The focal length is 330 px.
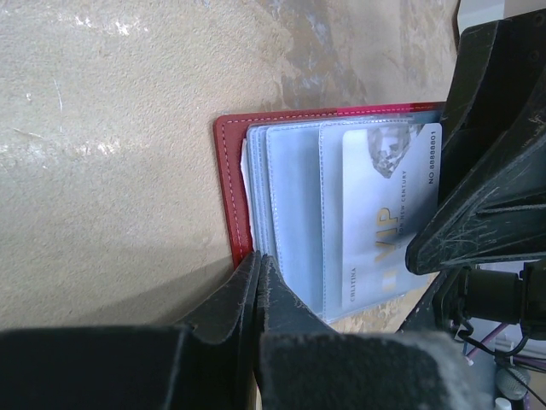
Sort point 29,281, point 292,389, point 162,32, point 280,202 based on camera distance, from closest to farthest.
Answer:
1. point 292,389
2. point 29,281
3. point 162,32
4. point 280,202

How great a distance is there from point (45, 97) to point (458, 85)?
0.18 m

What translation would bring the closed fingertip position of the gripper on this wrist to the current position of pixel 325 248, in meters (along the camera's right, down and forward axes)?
(0.029, -0.006, 0.001)

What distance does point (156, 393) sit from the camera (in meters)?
0.03

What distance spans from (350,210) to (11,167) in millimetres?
118

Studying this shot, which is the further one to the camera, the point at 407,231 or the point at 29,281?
the point at 407,231

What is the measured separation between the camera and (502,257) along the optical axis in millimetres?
142

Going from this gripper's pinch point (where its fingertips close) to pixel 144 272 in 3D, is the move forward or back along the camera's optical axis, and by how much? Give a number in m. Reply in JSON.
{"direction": "back", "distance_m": 0.033}

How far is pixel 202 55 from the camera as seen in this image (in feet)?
0.44

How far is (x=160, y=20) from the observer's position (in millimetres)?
119

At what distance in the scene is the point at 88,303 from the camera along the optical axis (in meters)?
0.10

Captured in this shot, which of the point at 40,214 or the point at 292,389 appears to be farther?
the point at 40,214

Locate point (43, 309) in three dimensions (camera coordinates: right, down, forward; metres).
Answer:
(-0.066, 0.029, 0.092)

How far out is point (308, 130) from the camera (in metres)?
0.14

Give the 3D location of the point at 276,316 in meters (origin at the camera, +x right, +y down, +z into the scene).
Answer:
(0.000, 0.026, 0.081)

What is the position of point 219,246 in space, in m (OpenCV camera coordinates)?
(-0.025, 0.016, 0.140)

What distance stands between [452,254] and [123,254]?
12.9 centimetres

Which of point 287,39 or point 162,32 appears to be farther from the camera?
point 287,39

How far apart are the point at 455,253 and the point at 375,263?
35mm

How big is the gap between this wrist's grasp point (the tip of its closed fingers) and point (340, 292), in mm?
42

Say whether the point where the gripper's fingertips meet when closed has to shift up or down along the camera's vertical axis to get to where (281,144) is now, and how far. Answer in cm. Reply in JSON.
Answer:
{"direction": "up", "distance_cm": 5.1}

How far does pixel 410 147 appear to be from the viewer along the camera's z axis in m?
0.15

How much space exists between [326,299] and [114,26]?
0.448ft

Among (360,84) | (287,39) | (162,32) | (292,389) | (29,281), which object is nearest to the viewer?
(292,389)

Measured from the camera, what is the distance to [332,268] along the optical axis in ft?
0.50

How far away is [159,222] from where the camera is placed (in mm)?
119

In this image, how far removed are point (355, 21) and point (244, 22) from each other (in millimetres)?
117
